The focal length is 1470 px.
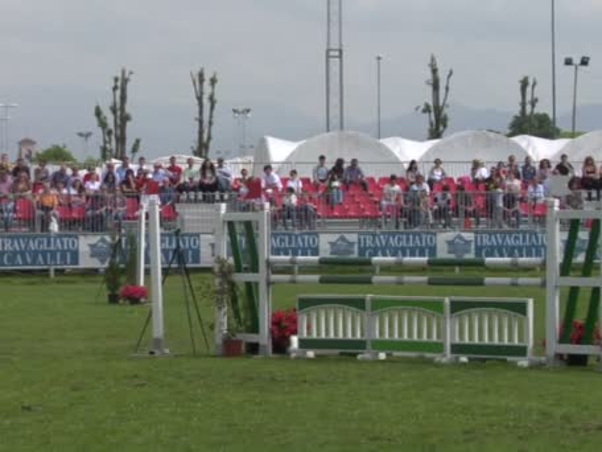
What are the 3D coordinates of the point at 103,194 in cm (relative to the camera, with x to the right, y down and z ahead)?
(-508, -80, 3789)

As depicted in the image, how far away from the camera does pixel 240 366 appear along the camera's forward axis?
52.5 ft

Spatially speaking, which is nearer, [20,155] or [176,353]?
[176,353]

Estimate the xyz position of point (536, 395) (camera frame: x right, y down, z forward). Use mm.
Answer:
(2094, 1507, 13094)

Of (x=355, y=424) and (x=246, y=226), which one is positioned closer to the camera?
(x=355, y=424)

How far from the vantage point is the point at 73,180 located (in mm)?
39541

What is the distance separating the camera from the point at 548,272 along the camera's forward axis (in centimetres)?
1577

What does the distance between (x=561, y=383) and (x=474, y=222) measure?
24.6 metres

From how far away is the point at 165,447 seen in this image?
34.6 feet

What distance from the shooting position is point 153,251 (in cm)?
1784

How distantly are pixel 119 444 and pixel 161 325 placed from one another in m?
6.79

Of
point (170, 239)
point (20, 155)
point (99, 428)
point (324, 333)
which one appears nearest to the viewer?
point (99, 428)

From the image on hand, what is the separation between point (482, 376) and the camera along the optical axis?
14827 millimetres

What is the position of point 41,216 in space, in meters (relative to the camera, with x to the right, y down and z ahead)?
(-6.55, -0.25, 37.16)

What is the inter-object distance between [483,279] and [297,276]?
2360 mm

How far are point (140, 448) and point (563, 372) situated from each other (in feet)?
19.9

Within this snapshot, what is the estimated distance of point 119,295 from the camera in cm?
2708

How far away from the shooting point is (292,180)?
40.2 m

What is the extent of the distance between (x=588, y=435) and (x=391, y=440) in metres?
1.45

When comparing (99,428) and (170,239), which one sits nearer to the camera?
(99,428)

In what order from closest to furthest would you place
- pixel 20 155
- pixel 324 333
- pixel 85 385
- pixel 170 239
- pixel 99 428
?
pixel 99 428, pixel 85 385, pixel 324 333, pixel 170 239, pixel 20 155

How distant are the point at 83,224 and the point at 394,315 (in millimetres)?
22109

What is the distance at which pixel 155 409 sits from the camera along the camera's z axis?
1252 centimetres
